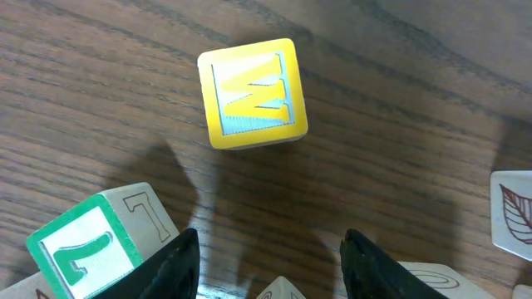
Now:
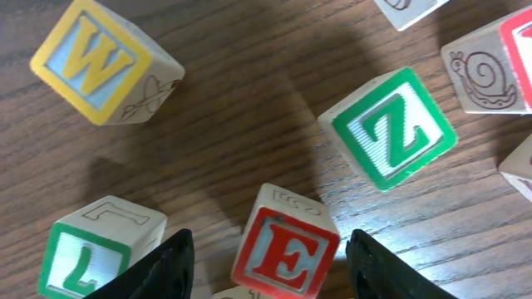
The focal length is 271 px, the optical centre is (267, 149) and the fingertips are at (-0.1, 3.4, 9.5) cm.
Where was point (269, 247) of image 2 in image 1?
out of view
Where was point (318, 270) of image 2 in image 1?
out of view
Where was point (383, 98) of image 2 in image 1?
out of view
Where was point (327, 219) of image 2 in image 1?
out of view
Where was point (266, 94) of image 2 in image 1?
[349, 207]
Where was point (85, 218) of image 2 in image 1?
[124, 203]
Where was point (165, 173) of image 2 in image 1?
[213, 204]
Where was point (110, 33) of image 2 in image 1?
[287, 85]
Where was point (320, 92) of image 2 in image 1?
[392, 240]
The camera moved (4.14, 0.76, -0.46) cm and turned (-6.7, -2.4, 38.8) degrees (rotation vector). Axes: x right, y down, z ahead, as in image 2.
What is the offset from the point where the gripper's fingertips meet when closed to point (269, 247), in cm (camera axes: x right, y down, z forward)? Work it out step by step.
In image 1: out of view, so can't triangulate
Estimated depth ≈ 9.0 cm
Right of the camera = (x - centre x) × depth / focal length = (269 - 267) × 9.0 / 271 = 0.1 cm
Down from the camera = (y - centre y) × depth / focal length = (247 - 149) × 9.0 / 271 = 3.3 cm
From the fingertips = (right, down, depth) - fingertips = (0.1, 3.3, 9.0) - (-0.1, 3.4, 9.5) = (0.2, -0.1, -0.5) cm
Between the fingers? yes
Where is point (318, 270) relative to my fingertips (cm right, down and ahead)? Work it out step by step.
In image 1: out of view, so can't triangulate
Estimated depth ≈ 9.0 cm
Right of the camera = (x - centre x) × depth / focal length = (318 - 267) × 9.0 / 271 = 1.7 cm
Down from the camera = (y - centre y) × depth / focal length = (270 - 149) × 9.0 / 271 = 4.0 cm
From the fingertips = (right, down, depth) - fingertips = (1.7, 4.0, 9.0) - (-0.1, 3.4, 9.5) = (1.8, 0.6, -0.5) cm
Between the fingers? yes
